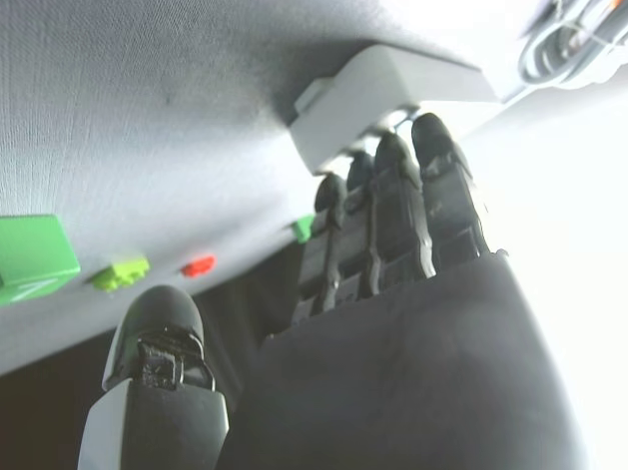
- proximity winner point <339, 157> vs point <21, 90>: Point <21, 90>
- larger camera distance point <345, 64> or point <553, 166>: Point <553, 166>
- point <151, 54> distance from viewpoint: 4.0in
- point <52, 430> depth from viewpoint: 21.1in
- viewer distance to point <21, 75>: 3.5in
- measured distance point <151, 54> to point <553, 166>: 23.4in
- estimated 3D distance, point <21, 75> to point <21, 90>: 0.2in
